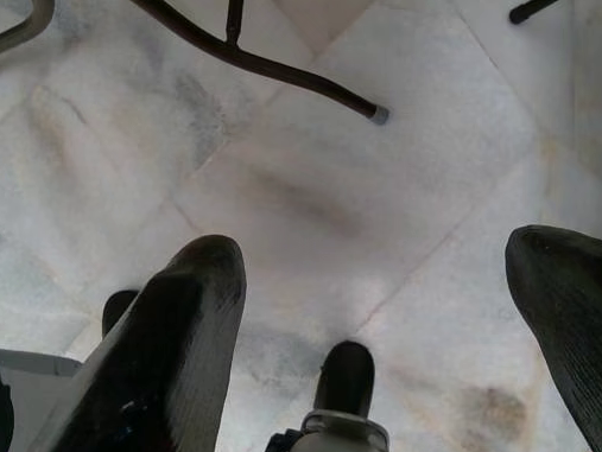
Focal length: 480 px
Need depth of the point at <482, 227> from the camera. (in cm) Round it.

65 centimeters

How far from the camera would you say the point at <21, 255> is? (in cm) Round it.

70 centimeters

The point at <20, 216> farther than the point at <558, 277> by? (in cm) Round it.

63 centimeters

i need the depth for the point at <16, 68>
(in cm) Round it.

74 centimeters

